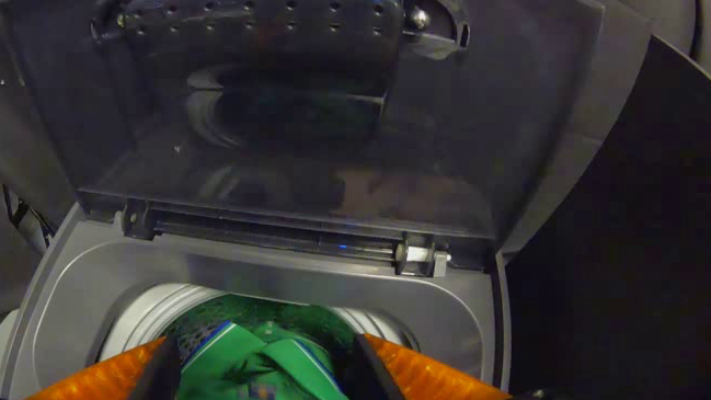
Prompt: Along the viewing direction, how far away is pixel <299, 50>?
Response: about 15.4cm

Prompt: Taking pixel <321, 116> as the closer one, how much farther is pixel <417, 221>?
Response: about 6.0cm

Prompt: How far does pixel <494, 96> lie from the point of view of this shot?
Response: about 17.7cm

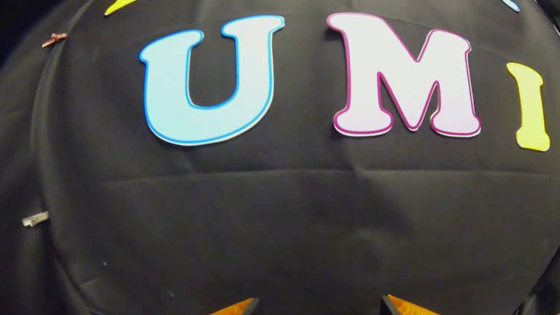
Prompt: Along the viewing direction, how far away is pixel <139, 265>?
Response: about 51.2cm

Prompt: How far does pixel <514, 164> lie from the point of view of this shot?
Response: about 42.4cm

